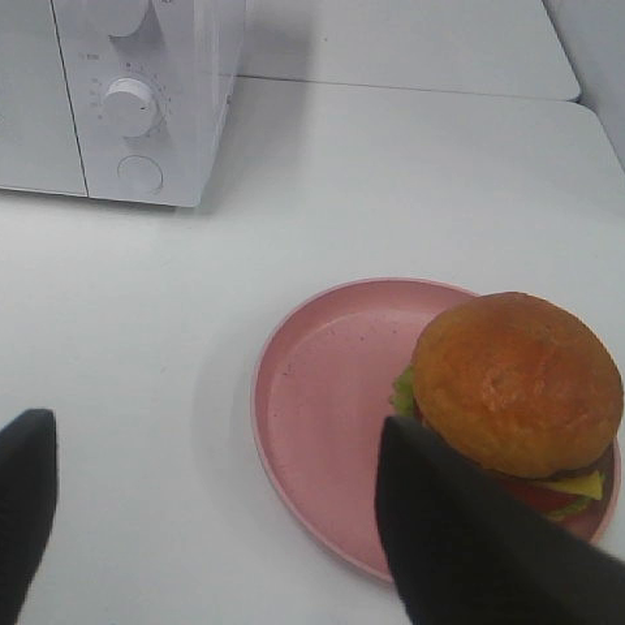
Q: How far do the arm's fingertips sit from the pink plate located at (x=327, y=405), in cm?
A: 29.5 cm
